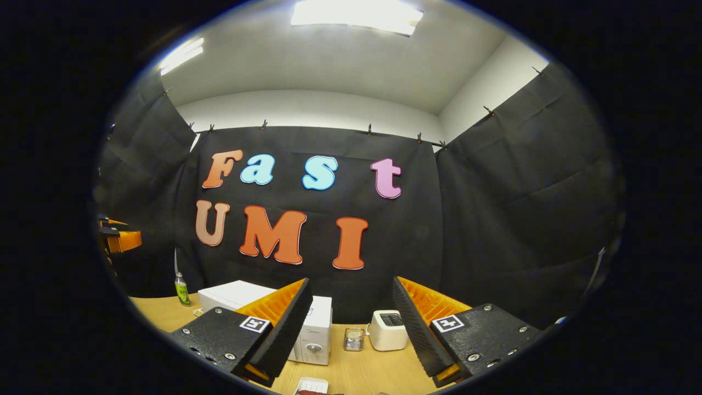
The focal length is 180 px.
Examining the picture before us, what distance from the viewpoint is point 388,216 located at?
0.91 meters

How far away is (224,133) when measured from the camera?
994 millimetres

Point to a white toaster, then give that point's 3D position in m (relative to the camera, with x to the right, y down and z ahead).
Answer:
(386, 329), at (0.117, 0.491, 0.429)

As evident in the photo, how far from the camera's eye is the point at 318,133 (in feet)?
3.46

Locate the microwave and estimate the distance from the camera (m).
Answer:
[318, 329], 0.321 m

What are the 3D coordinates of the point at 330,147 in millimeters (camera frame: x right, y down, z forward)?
(-135, -380, 1018)

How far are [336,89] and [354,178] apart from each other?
6.514 ft

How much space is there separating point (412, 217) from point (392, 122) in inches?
64.90

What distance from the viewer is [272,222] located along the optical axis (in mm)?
824

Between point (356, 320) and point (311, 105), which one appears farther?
point (311, 105)

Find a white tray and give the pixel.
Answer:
(311, 387)

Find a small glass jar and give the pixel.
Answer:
(354, 339)

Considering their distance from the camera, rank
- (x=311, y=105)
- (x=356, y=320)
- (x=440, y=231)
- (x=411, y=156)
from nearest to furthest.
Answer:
(x=356, y=320), (x=440, y=231), (x=411, y=156), (x=311, y=105)

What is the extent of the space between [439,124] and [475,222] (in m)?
2.11

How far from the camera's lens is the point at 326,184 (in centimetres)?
92.3

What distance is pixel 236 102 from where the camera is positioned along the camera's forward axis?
5.596ft

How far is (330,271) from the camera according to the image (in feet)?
2.58

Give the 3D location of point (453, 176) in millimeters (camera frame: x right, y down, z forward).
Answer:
(650, -182, 975)

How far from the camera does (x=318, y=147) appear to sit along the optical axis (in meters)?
1.01

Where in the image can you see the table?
[361, 373]

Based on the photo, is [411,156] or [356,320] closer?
[356,320]

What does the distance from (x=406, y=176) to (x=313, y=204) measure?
0.57 metres

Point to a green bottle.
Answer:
(182,291)
